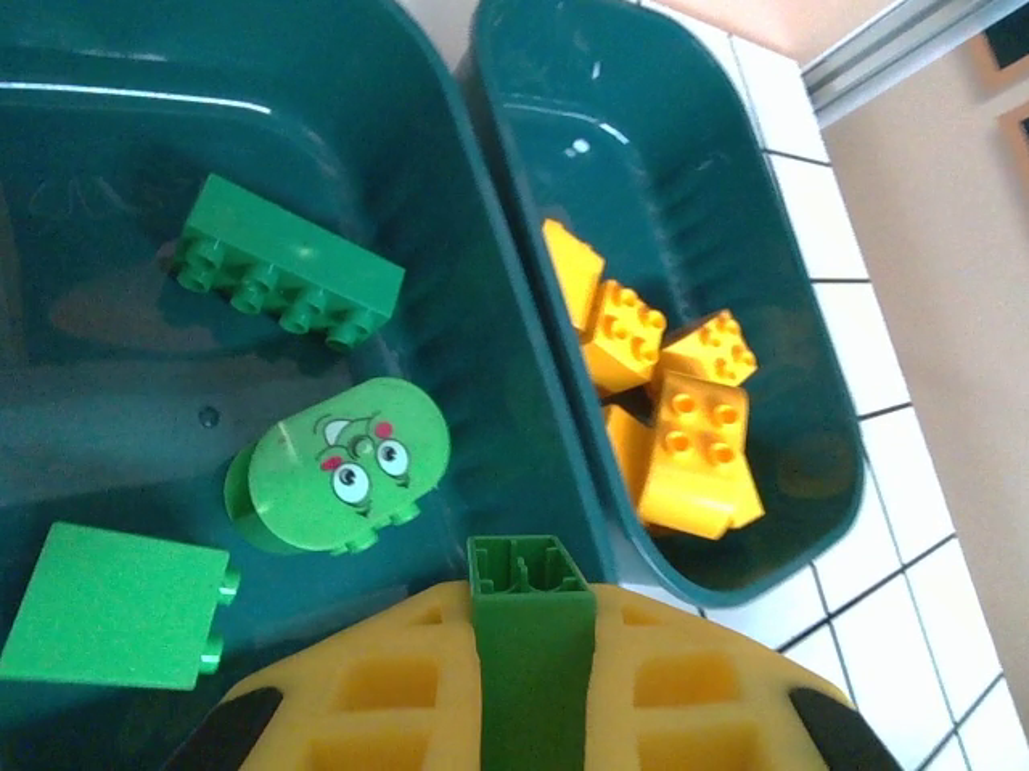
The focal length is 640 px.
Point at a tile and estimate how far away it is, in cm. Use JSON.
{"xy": [894, 442], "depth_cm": 45.0}
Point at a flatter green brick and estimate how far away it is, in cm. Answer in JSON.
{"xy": [116, 611], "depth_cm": 14.1}
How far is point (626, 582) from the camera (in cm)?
23.1
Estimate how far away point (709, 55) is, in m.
0.300
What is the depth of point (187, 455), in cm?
18.6
